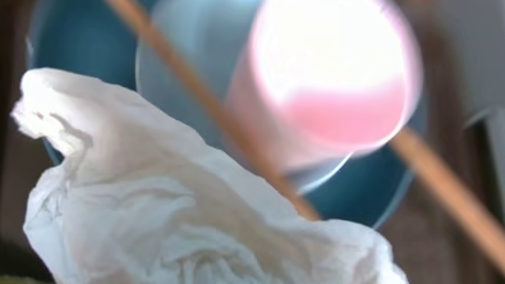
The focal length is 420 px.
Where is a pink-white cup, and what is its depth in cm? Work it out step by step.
Position in the image: (327, 79)
Endpoints: (261, 9), (390, 138)
Size in pixels = √((390 - 261)² + (138 - 9)²) = 182 px
Physical size ≈ 7.4 cm
Distance = focal length × physical size / size in pixels = 420 × 7.4 / 182 = 17.1 cm
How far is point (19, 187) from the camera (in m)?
0.22
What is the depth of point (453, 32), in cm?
29.6
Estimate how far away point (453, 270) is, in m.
0.27
